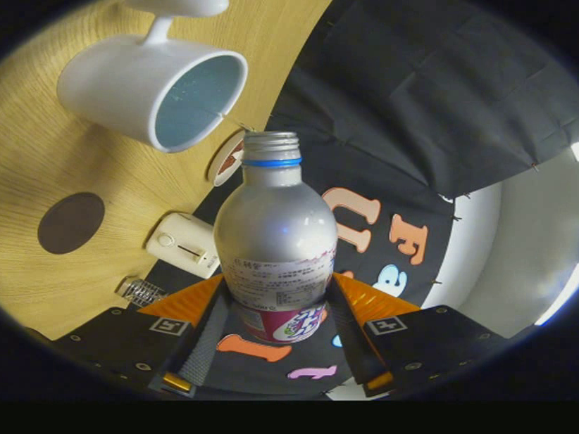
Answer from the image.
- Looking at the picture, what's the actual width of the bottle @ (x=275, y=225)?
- 59 mm
